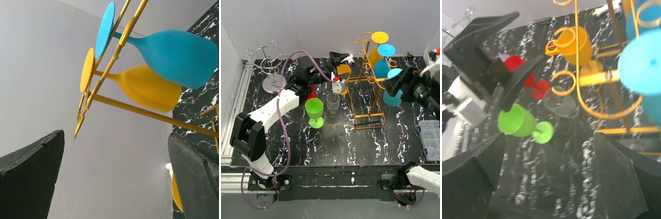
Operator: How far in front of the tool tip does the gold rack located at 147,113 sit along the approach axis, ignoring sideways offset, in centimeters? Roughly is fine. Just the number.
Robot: 13
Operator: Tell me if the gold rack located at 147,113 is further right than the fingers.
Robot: Yes.
